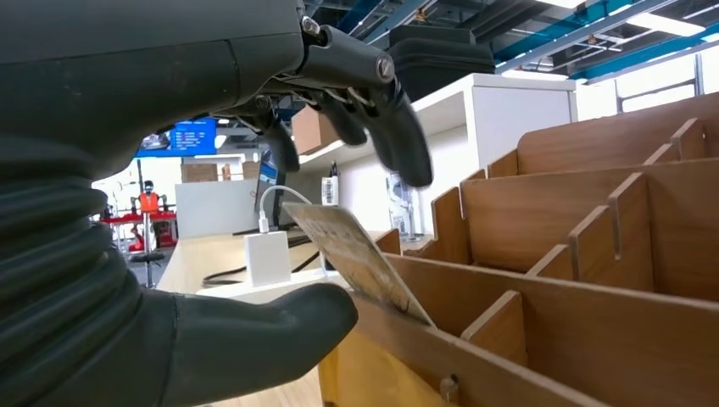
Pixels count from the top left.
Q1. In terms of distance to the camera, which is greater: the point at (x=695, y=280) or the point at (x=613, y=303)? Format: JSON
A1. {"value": "point at (x=695, y=280)"}

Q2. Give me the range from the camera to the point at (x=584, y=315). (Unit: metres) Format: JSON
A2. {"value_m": 0.091}

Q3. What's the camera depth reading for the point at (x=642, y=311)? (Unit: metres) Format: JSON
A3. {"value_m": 0.080}

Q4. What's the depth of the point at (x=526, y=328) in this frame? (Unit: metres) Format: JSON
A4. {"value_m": 0.105}

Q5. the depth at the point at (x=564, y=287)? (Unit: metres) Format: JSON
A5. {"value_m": 0.094}

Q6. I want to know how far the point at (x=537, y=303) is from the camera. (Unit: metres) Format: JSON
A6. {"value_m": 0.101}

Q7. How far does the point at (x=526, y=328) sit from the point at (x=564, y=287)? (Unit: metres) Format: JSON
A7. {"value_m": 0.018}

